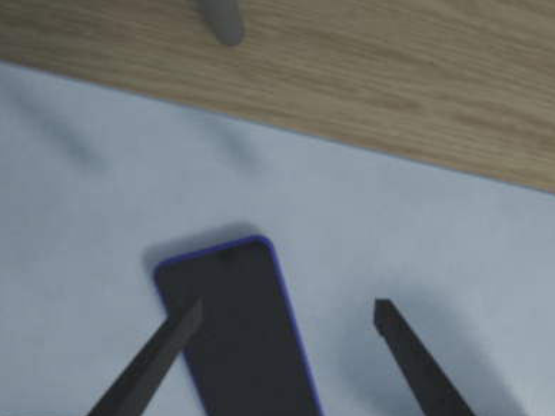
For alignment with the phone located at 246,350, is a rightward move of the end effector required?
nope
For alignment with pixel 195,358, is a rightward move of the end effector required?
nope
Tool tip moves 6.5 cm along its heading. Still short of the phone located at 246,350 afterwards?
nope
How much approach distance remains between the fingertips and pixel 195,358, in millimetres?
45 mm
